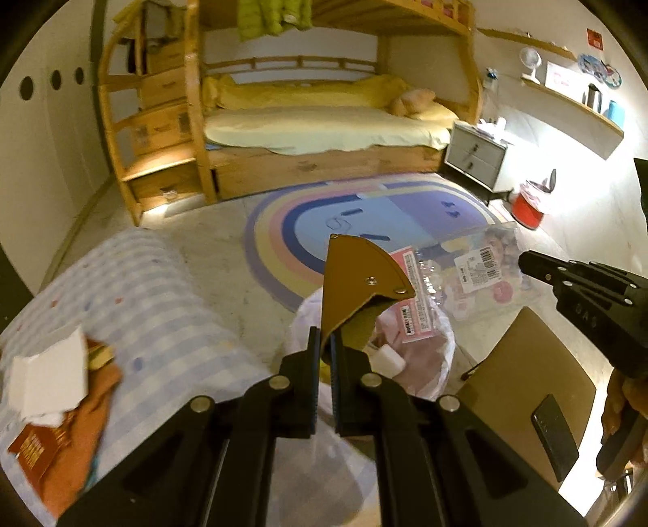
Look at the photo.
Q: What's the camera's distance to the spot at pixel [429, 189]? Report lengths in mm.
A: Close to 1367 millimeters.
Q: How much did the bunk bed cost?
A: I can't tell the bunk bed's price from the photo.
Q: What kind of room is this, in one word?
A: Bedroom
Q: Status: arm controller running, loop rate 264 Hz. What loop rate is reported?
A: The reported loop rate is 264 Hz.
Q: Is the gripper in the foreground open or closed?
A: Closed on a brown piece
